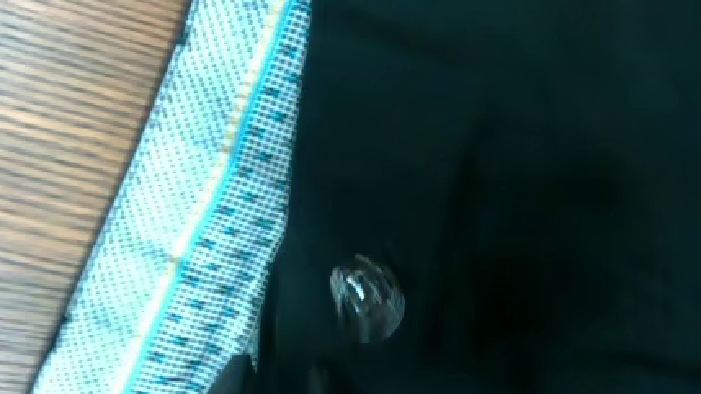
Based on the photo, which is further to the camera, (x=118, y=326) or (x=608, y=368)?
(x=608, y=368)

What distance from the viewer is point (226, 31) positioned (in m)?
0.117

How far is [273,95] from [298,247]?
37 millimetres

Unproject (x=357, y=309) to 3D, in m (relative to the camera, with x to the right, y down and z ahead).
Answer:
(0.001, 0.028, 0.133)

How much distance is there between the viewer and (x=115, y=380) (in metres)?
0.124

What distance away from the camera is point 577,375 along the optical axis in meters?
0.157

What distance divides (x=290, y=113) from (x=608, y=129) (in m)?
0.084

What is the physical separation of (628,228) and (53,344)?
0.501ft

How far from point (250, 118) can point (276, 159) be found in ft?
0.037

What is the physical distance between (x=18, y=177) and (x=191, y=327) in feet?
0.176

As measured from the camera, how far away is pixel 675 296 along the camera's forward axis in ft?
0.528

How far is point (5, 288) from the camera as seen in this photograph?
0.383 feet

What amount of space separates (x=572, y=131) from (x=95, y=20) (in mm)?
119

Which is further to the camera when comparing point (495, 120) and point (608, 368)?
point (608, 368)

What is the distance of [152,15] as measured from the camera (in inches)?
4.54

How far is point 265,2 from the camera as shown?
0.385 ft

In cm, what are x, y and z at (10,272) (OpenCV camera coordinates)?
(-8.0, 1.8, 11.6)

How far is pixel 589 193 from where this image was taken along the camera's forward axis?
5.81 inches

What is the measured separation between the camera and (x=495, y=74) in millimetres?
134

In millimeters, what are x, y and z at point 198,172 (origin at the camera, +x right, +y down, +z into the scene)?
(-36, -6, 121)

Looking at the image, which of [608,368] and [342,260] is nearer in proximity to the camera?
[342,260]
